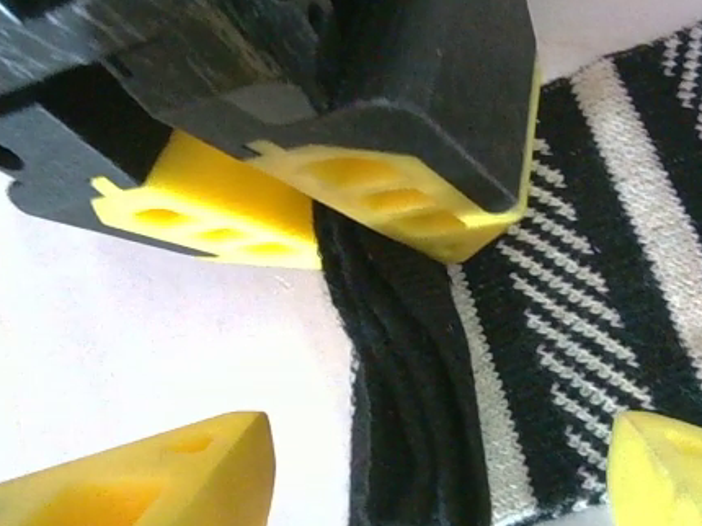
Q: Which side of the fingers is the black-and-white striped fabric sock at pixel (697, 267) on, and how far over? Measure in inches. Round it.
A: 2 in right
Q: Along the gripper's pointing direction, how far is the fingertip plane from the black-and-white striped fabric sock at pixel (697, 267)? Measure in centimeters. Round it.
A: approximately 4 cm
